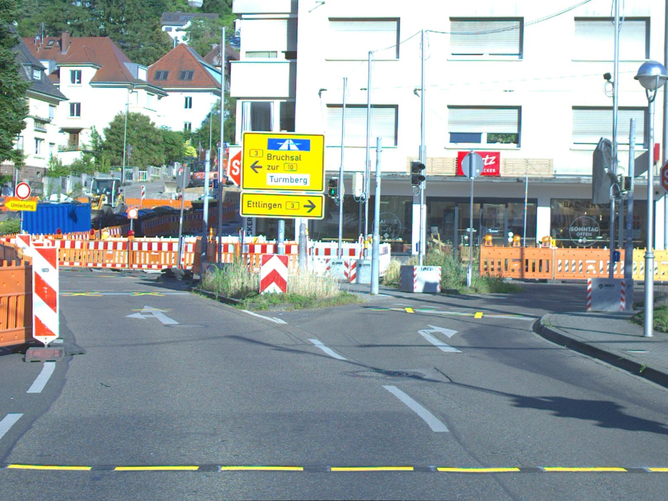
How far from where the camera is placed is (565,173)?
46.9 metres

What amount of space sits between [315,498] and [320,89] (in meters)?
42.1

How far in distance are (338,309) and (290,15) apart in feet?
84.5

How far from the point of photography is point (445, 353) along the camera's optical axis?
17867 millimetres

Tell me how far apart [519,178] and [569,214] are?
20.7 feet

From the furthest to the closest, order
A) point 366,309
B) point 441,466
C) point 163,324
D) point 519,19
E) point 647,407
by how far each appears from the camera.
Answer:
point 519,19 > point 366,309 > point 163,324 > point 647,407 > point 441,466

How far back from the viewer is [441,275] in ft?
107

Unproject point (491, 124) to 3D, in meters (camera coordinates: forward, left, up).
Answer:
(48.81, -5.38, 4.28)

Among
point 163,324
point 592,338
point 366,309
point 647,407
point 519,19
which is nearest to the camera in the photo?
point 647,407

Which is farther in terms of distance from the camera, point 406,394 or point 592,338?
point 592,338

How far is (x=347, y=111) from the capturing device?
4975cm

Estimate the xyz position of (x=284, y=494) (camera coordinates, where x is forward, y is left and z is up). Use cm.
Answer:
(834, 29, -141)

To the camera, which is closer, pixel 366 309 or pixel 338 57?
pixel 366 309

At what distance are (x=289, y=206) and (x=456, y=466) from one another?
20.0m

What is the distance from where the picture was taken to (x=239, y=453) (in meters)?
9.61

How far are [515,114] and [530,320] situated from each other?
24.7 meters

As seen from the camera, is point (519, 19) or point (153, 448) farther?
point (519, 19)

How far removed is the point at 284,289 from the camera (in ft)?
87.9

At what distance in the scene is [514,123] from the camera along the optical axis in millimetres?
48701

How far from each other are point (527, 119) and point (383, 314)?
24.5 meters

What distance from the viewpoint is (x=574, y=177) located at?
46701 millimetres

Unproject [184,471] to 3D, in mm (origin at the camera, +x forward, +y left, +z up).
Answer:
(8941, 933, -1375)

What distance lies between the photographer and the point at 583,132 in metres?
48.1
